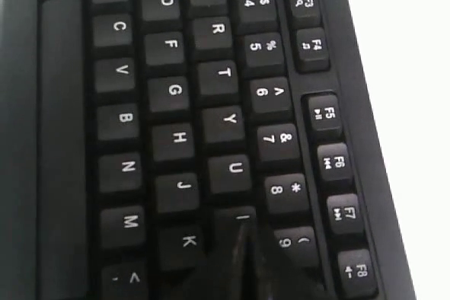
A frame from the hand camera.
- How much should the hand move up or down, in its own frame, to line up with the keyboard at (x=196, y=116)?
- Up: 42 millimeters.
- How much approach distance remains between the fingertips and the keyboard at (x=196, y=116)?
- 36 millimeters.
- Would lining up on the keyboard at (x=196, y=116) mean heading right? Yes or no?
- No.
